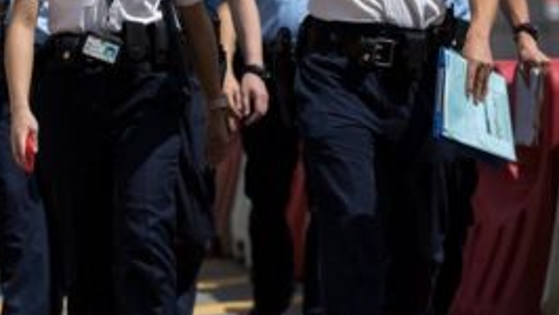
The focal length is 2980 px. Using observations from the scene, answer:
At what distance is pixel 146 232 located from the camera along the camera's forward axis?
9.04m

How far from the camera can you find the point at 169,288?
29.7 ft

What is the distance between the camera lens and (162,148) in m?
9.12

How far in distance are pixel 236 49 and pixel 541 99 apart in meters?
1.19

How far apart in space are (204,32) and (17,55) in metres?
0.62

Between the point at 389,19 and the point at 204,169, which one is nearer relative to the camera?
the point at 389,19

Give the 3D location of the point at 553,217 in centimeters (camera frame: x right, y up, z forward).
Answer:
(103, -23, 1133)

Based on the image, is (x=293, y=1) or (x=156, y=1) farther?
(x=293, y=1)

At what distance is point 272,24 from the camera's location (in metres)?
12.4

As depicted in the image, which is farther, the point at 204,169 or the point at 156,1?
the point at 204,169

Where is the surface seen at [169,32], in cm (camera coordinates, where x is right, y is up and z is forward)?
(-34, 39, 923)

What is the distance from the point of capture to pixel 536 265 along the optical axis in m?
11.4

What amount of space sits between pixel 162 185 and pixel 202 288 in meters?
6.00

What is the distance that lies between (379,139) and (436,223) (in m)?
0.41

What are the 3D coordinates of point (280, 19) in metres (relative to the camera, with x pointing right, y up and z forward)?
(0.00, 0.57, 12.43)

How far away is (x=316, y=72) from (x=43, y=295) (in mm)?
2811

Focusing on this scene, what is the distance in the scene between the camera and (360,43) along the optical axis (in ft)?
29.9

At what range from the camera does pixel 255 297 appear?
12571 millimetres

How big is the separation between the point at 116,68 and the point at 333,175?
2.46 feet

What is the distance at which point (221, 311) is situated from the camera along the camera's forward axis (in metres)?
13.8

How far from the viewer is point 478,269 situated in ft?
39.0
